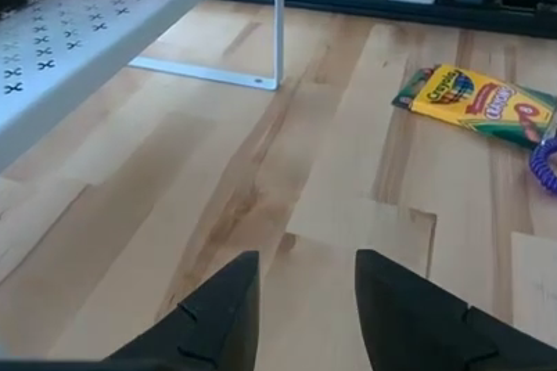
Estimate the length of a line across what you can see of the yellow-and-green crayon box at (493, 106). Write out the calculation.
Actual span ≈ 11.4 cm
Endpoints: (410, 80), (550, 124)
Span in pixels = √((550 − 410)² + (124 − 80)²) = 147 px
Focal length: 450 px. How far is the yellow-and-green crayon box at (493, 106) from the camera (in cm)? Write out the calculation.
Depth = focal length × actual span ÷ span in pixels = 450 × 11.4 ÷ 147 = 34.9 cm
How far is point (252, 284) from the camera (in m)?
0.087
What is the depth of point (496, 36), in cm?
45.1
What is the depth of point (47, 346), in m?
0.227
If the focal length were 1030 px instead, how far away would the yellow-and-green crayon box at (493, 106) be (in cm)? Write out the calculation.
Depth = focal length × actual span ÷ span in pixels = 1030 × 11.4 ÷ 147 = 79.9 cm
